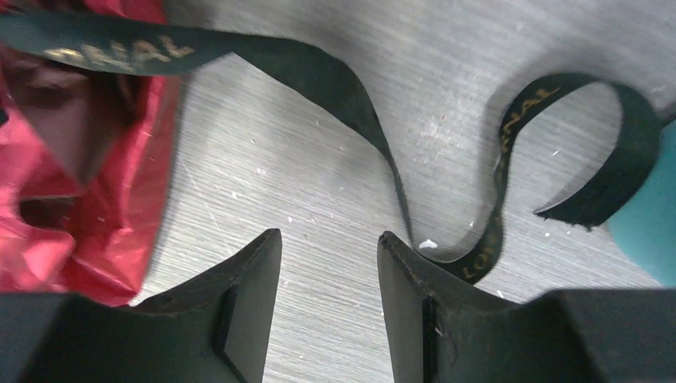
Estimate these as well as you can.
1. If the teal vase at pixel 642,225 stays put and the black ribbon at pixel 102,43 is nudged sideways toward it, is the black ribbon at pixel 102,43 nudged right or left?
right
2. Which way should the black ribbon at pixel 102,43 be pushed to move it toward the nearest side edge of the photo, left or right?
left
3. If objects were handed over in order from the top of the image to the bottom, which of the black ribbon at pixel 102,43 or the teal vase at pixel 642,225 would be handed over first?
the black ribbon
